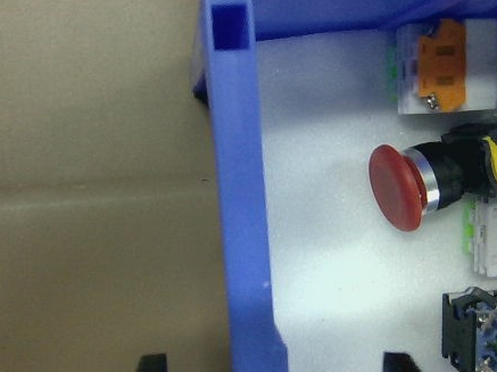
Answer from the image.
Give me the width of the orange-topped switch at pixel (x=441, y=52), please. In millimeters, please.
It's about 19 millimeters across.
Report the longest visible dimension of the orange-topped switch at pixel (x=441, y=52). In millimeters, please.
It comes to about 37 millimeters.
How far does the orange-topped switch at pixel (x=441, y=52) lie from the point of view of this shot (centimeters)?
The orange-topped switch at pixel (x=441, y=52) sits about 21.5 centimeters away.
